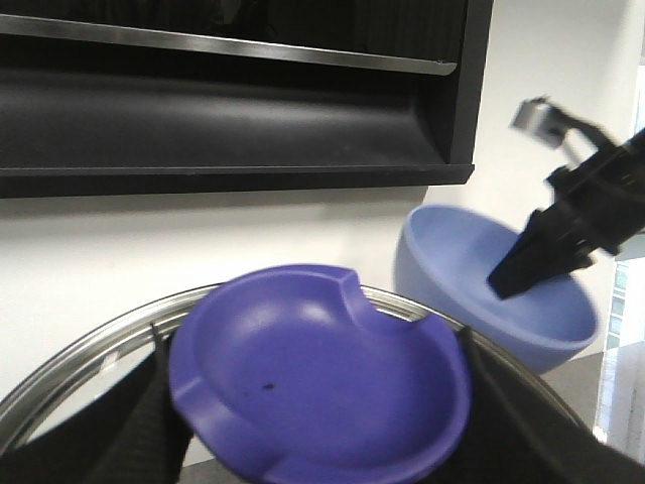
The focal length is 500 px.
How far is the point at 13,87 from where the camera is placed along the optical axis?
0.387m

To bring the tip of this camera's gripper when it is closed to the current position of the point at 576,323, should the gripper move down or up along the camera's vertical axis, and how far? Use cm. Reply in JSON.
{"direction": "down", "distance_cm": 3.9}

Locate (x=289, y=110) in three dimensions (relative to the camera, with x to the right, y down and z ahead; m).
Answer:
(-0.033, -0.111, 0.494)

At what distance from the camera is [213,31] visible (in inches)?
17.35

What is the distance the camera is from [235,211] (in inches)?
20.42

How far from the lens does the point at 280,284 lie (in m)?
0.120

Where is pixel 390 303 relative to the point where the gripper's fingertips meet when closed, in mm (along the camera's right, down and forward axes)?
(26, -2, 75)

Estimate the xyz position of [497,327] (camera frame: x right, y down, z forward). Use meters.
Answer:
(0.105, 0.064, 0.301)

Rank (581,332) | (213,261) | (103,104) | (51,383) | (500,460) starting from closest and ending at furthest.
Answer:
(500,460)
(51,383)
(581,332)
(103,104)
(213,261)

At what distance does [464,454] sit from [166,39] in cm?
39.0

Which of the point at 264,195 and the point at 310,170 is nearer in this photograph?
the point at 310,170

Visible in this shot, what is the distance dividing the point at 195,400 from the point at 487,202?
0.627 metres

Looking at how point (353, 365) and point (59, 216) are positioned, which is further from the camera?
point (59, 216)

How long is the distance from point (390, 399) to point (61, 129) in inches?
15.19

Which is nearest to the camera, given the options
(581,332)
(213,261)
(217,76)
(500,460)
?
(500,460)

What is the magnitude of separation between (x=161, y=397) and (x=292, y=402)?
0.026 meters

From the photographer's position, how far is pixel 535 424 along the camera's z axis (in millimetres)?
81

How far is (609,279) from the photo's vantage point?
31.63 inches

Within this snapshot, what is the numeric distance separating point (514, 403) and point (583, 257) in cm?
31.7

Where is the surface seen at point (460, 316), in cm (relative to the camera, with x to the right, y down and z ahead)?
(8.6, 5.9, 31.3)

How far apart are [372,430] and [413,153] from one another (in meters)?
0.468

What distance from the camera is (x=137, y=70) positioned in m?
0.426

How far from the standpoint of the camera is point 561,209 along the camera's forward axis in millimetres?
361

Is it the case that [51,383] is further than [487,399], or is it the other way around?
[51,383]

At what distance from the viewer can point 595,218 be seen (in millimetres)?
344

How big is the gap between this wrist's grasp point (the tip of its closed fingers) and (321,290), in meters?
0.017

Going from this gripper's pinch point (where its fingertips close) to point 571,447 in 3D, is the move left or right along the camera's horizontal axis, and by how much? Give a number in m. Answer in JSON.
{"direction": "right", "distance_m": 0.036}
